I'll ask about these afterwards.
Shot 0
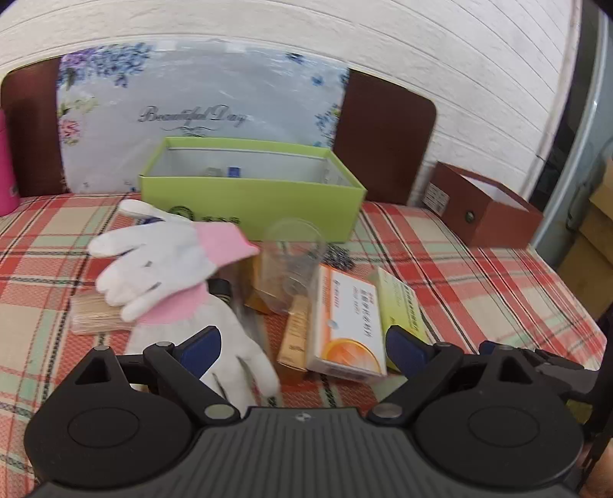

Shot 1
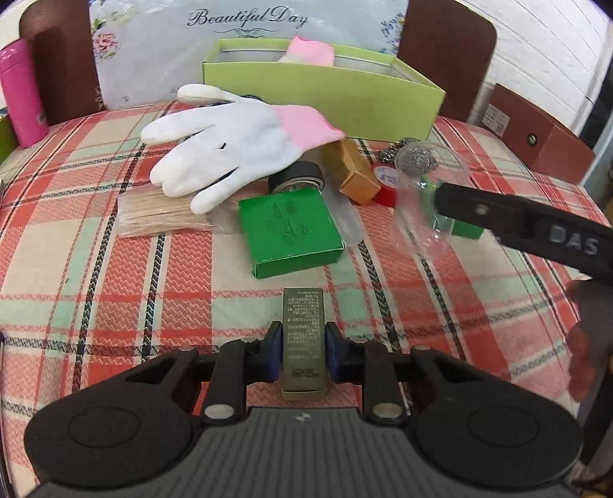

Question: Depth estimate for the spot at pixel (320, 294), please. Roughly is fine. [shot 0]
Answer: 0.26 meters, roughly.

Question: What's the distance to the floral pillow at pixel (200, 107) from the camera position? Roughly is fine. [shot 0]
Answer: About 0.38 meters from the camera.

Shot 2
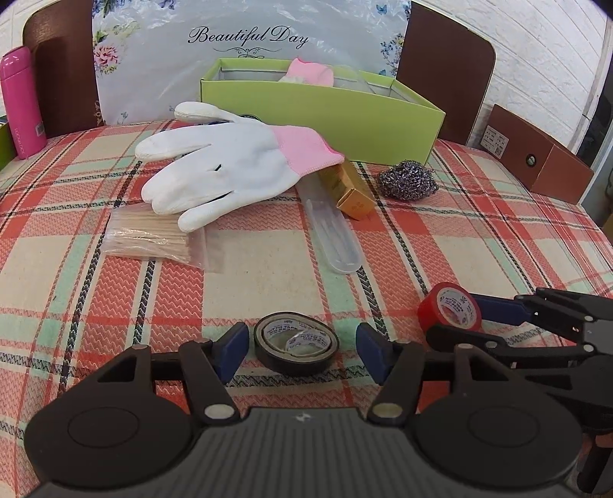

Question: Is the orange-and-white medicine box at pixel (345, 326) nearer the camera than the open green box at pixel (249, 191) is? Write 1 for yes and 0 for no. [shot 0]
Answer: 1

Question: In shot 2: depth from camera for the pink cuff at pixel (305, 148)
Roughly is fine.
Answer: Looks like 0.23 meters.

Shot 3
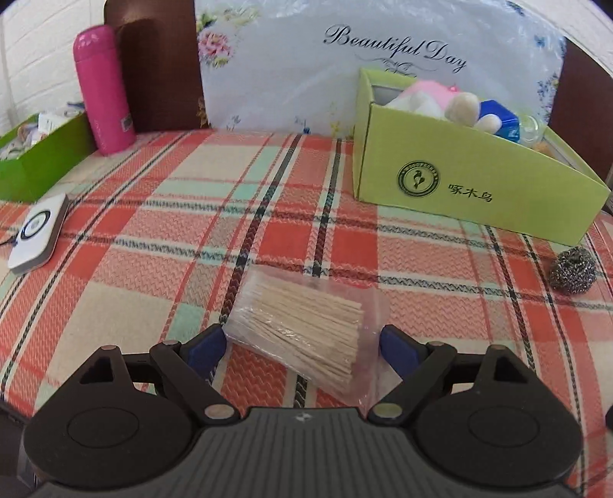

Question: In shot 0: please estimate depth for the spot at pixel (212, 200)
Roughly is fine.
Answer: It's 0.32 meters away.

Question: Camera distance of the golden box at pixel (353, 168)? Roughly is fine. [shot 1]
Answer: Roughly 0.22 meters from the viewpoint.

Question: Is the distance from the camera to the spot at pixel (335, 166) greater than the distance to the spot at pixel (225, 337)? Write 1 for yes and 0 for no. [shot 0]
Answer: 1

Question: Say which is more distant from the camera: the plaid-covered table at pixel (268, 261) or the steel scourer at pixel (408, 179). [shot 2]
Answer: The steel scourer is further away.

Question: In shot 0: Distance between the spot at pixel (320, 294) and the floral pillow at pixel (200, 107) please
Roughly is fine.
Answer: Best guess: 0.34 meters.

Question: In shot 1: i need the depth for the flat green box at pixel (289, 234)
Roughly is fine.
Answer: It's 0.19 meters away.

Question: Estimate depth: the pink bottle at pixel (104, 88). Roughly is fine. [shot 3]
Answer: The depth is 0.26 meters.

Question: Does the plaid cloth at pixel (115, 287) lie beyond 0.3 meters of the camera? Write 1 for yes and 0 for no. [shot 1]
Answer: 0

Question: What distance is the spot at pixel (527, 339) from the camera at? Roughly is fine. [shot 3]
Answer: Looks like 0.15 meters.

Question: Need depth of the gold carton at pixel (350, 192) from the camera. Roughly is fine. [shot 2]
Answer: Roughly 0.23 meters.

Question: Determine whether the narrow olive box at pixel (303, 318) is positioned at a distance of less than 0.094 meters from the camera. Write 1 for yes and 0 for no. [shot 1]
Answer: 0

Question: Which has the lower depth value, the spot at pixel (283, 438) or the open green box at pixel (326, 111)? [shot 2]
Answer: The spot at pixel (283, 438) is nearer the lens.

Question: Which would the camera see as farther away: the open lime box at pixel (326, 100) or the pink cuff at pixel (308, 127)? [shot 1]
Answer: The open lime box is more distant.

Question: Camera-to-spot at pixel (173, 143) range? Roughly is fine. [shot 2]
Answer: Roughly 0.19 meters.

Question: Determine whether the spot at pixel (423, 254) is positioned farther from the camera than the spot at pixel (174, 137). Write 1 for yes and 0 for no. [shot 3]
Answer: 0

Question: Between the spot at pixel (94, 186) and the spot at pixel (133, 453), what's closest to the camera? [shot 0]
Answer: The spot at pixel (133, 453) sits closer.

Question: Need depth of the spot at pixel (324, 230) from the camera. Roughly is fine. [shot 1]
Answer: About 0.20 meters.

